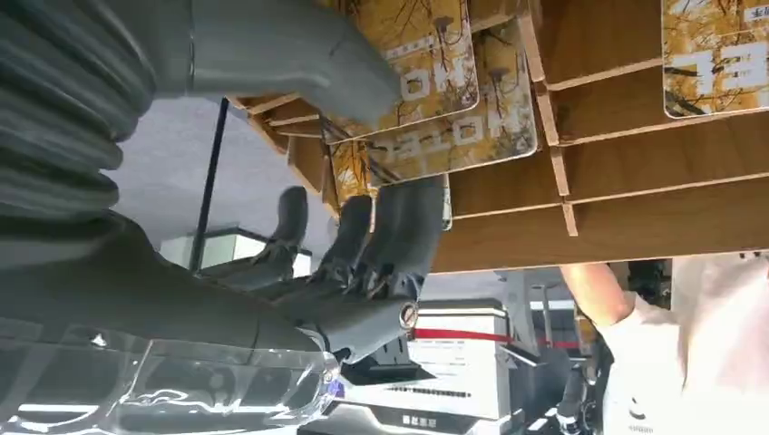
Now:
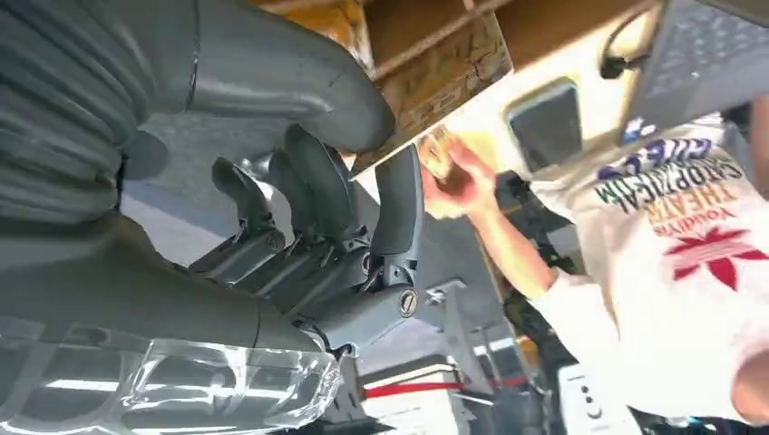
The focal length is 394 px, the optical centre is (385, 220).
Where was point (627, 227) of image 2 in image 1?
[736, 273]
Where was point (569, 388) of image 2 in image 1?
[619, 382]
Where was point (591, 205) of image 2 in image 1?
hidden
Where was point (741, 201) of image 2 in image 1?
out of view
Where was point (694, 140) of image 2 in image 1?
out of view
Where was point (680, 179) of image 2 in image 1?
out of view
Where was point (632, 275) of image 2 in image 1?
[722, 327]
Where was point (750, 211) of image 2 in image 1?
out of view
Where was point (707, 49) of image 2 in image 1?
out of view
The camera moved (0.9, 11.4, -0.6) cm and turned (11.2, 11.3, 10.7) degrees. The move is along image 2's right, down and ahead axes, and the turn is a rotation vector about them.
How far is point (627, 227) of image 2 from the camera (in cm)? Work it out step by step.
In image 1: (736, 273)
Lens distortion: small
With the camera's turn undone = (736, 273) rotated by (-11.2, -11.3, -10.7) degrees = (633, 288)
Parallax in y = 288 - 227 = 61 px
Pixels from centre = 288 - 220 = 68 px
Depth = (focal length * move down - pixels from centre * move ahead) / parallax = (394 * 11.4 - 68 * (-0.6)) / 61 = (4491.6 - (-40.8)) / 61 = 4532.4 / 61 = 74.3 cm
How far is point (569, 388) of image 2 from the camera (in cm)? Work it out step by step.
In image 1: (619, 382)
Lens distortion: small
With the camera's turn undone = (619, 382) rotated by (-11.2, -11.3, -10.7) degrees = (571, 417)
Parallax in y = 417 - 388 = 29 px
Pixels from centre = 417 - 220 = 197 px
Depth = (focal length * move down - pixels from centre * move ahead) / parallax = (394 * 11.4 - 197 * (-0.6)) / 29 = (4491.6 - (-118.2)) / 29 = 4609.8 / 29 = 159.0 cm
